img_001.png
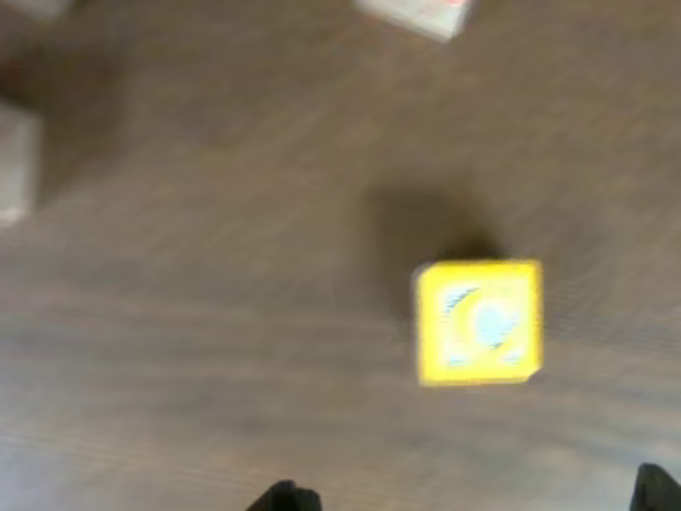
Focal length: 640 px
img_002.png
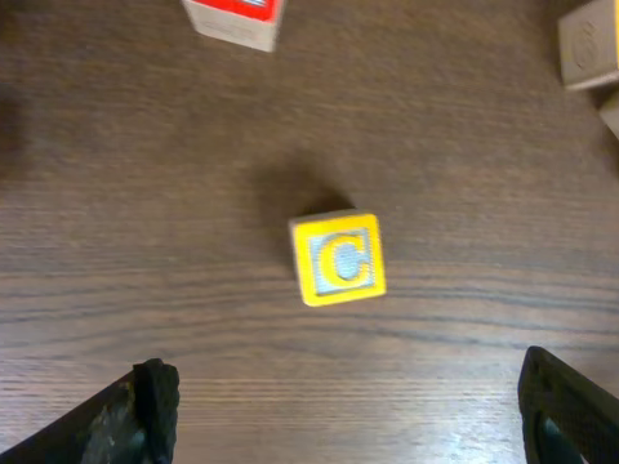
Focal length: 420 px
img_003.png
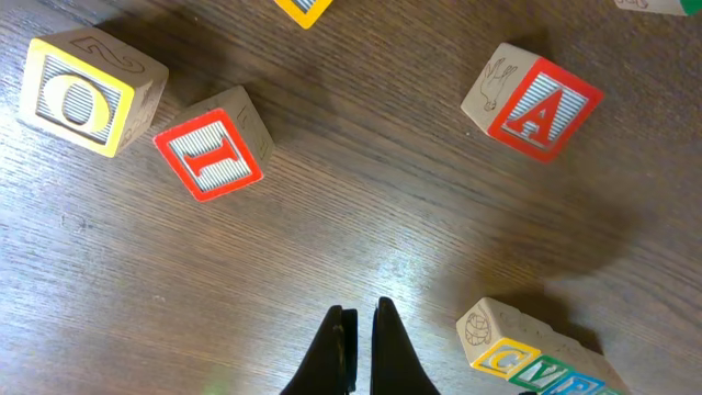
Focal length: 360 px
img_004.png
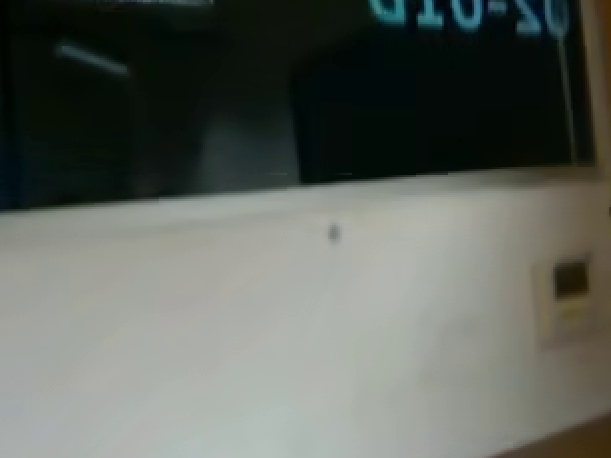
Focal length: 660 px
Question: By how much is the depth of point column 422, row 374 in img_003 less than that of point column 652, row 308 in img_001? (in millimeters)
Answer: 123 millimetres

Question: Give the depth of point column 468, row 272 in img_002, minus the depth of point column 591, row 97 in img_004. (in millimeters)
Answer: -903 millimetres

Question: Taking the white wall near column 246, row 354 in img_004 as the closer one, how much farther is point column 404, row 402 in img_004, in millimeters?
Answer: 115 millimetres

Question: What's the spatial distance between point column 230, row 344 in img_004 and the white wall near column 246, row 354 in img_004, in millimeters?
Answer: 23 millimetres

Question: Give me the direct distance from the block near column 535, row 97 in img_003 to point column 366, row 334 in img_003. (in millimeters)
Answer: 173 millimetres

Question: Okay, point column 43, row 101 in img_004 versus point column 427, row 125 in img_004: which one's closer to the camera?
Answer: point column 43, row 101 in img_004

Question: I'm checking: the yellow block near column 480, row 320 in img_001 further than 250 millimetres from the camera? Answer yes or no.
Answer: no

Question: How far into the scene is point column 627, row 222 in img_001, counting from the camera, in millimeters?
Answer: 189 millimetres

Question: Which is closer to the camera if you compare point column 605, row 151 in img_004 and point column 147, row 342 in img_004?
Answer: point column 147, row 342 in img_004

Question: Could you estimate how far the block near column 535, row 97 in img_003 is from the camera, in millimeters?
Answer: 121 millimetres

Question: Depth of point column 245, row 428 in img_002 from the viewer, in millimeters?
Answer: 184 millimetres

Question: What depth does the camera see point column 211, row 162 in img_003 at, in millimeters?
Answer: 129 millimetres

